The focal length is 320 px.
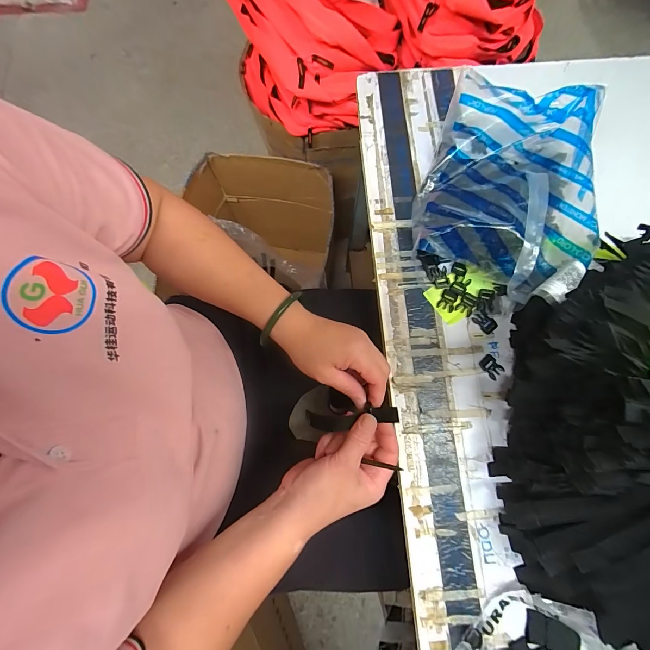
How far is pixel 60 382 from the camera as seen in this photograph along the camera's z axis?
181mm

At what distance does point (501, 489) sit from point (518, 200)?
1.187ft

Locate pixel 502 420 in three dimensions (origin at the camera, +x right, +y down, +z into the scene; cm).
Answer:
(22.9, 12.4, 41.1)

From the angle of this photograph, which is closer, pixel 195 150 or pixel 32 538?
pixel 32 538

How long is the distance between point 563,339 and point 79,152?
17.38 inches

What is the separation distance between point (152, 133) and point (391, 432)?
6.375 ft

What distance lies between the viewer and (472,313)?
0.447 metres

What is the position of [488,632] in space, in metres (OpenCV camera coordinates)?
(0.177, 0.334, 0.346)

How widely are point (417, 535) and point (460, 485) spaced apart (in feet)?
0.253

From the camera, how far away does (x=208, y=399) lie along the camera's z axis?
1.143 feet

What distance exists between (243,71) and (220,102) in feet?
2.758

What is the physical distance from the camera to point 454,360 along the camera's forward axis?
1.417ft

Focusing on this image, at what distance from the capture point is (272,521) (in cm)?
28.4

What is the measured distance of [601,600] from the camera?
0.955 feet

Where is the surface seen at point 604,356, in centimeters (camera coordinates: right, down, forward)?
(24.9, 2.8, 28.5)

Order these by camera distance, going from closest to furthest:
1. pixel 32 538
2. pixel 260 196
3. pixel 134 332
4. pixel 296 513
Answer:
pixel 32 538 < pixel 134 332 < pixel 296 513 < pixel 260 196

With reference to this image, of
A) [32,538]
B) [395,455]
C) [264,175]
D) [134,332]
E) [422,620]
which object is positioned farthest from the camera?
[264,175]

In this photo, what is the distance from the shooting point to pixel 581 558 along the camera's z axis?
0.295 meters

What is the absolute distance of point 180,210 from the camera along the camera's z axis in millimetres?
328

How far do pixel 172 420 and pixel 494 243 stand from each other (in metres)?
0.414

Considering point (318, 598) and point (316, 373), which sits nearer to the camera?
point (316, 373)

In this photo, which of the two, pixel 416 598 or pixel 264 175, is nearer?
pixel 416 598

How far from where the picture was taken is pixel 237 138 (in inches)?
60.66
